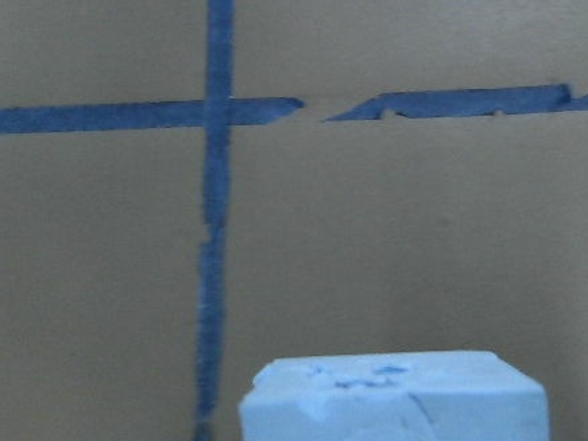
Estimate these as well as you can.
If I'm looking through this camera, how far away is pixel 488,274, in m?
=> Its depth is about 0.211 meters.
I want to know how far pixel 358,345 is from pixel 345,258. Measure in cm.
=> Approximately 3.0 centimeters.
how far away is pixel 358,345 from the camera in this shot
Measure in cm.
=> I'd estimate 21.3 centimeters.
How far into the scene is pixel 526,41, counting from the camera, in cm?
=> Around 22.0 centimeters.
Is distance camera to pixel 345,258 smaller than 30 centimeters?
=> Yes.
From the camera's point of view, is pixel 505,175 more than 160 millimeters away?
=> Yes.
